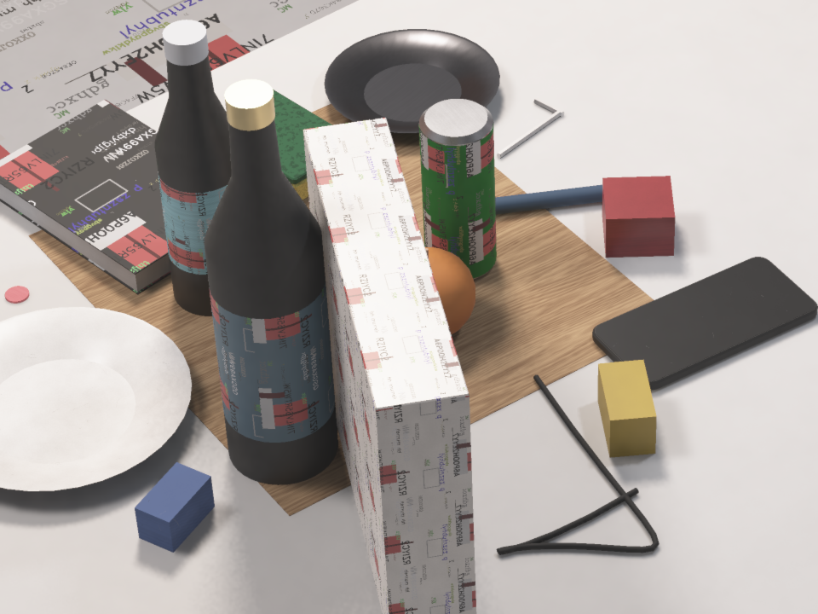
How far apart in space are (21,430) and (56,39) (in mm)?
1642

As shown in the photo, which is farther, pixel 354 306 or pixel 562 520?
pixel 562 520

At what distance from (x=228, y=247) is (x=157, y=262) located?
0.288 meters

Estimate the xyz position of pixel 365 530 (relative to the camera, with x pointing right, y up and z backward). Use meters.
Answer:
(-0.029, -0.147, -1.738)

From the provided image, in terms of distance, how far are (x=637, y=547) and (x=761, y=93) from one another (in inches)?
20.33

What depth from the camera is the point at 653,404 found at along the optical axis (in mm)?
1791

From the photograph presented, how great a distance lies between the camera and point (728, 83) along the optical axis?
6.959 feet

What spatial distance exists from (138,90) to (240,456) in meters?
1.591

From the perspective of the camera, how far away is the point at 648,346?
1.874 m

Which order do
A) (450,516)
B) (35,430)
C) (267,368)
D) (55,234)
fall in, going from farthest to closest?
(55,234) > (35,430) > (267,368) > (450,516)

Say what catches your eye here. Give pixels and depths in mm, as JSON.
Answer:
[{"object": "coin", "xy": [17, 294], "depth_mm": 1956}]

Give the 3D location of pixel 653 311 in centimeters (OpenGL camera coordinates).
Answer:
(17.6, -0.3, -190.3)

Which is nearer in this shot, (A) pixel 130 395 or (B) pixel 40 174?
(A) pixel 130 395

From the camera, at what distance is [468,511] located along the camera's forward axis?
1609mm

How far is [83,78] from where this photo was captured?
334.9 centimetres

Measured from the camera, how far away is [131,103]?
130.05 inches

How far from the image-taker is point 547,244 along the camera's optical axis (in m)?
1.977

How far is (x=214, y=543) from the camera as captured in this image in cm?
175.8
